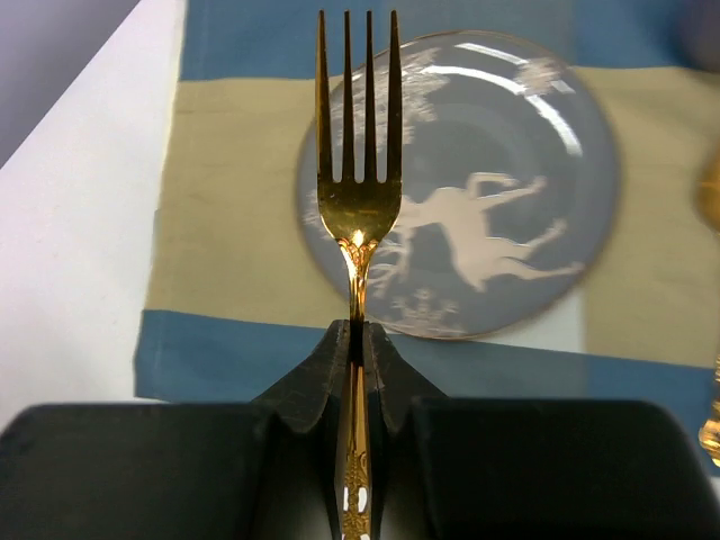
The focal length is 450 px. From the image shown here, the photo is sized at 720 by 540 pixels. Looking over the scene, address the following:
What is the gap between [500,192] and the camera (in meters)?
0.303

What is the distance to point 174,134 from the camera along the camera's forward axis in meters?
0.375

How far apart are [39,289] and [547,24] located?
18.31 inches

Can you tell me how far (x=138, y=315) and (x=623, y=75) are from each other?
0.402 metres

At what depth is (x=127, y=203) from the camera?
0.378m

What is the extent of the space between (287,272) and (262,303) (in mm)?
29

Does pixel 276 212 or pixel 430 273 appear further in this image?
pixel 276 212

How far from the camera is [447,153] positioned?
0.316 metres

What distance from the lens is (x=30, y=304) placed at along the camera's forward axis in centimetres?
38.4

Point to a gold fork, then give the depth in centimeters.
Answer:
(359, 207), 14.0 centimeters

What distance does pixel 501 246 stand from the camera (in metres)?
0.297

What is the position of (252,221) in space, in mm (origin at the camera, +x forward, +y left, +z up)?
(344, 80, 37)

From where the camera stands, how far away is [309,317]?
319mm

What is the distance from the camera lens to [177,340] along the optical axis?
341 millimetres

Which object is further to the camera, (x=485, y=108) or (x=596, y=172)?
(x=485, y=108)

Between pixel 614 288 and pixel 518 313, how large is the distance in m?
0.064

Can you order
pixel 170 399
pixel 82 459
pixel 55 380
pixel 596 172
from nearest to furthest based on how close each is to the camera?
pixel 82 459 < pixel 596 172 < pixel 170 399 < pixel 55 380

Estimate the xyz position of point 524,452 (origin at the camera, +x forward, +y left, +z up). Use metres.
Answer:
(0.031, -0.012, -0.013)
